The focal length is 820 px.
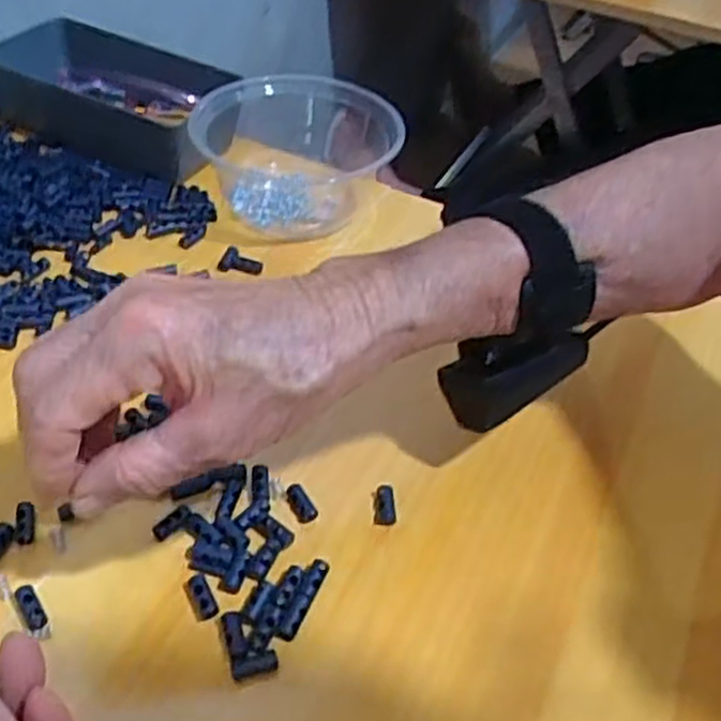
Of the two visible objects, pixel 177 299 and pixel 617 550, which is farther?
pixel 617 550

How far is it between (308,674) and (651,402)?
0.248 meters

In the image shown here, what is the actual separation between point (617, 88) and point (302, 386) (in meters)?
1.025

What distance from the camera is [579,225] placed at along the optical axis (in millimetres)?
339

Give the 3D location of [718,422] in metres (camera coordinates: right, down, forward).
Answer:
(0.194, 0.034, 0.463)

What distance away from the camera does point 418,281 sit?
0.313 metres

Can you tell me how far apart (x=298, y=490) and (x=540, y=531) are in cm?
11.5

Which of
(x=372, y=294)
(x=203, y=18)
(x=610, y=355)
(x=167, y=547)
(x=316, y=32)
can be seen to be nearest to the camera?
(x=372, y=294)

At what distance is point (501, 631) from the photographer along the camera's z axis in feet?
1.155

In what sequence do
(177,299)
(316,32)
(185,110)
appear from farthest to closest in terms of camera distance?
1. (316,32)
2. (185,110)
3. (177,299)

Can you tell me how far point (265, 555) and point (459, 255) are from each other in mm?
155

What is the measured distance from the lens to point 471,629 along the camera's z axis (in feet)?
1.150

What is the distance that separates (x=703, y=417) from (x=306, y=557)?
0.241 metres

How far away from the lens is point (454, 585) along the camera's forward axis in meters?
0.364

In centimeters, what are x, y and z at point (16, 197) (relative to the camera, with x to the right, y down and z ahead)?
(-22.2, -10.5, 51.3)

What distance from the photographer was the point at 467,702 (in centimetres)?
32.8

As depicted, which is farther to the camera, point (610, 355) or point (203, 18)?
point (203, 18)

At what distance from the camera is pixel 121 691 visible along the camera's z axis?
0.315 m

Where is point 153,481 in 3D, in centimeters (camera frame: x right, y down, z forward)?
(-7.3, 4.3, 28.8)

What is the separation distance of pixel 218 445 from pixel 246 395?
0.069 feet

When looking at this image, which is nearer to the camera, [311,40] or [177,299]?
[177,299]

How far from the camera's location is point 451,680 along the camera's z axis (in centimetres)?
33.4

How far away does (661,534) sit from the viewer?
40.4cm
